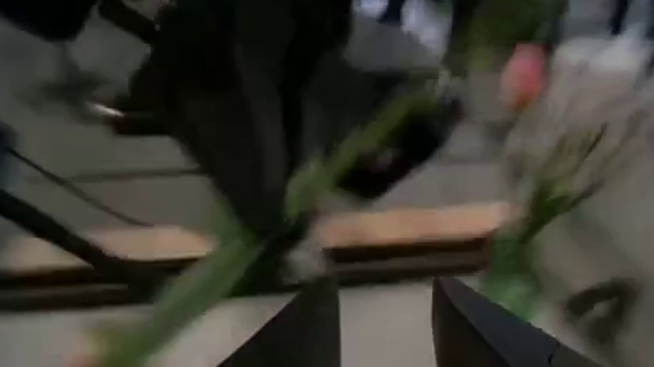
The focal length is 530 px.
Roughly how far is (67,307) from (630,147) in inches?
25.06

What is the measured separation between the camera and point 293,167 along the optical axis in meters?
0.17

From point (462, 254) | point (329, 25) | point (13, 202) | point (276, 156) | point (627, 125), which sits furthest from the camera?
point (462, 254)

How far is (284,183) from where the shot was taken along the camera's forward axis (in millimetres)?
154

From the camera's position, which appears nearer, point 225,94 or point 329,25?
point 225,94

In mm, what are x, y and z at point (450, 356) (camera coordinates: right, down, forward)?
(21, 29, 88)

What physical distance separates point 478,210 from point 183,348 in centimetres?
50.4

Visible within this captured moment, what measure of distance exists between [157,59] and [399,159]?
10.8 cm

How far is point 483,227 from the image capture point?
2.642 feet

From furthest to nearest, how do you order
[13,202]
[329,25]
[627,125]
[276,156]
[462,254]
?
[462,254], [13,202], [627,125], [329,25], [276,156]

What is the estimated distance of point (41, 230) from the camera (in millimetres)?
594

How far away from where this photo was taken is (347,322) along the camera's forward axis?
63.3 centimetres

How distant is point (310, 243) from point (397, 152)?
0.54 meters

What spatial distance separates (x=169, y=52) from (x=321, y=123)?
54 mm

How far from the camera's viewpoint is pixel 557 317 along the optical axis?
2.087ft

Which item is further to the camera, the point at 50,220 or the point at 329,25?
the point at 50,220

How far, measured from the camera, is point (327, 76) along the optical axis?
7.55 inches

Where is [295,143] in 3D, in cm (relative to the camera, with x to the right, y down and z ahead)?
(-1.0, -1.3, 17.4)

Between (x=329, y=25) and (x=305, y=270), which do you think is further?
(x=305, y=270)

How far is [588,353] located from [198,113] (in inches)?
22.66

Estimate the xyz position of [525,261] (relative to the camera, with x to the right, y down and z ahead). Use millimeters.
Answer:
(214, 84, 559)

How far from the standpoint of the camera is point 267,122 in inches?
6.33

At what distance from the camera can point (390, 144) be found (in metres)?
0.22
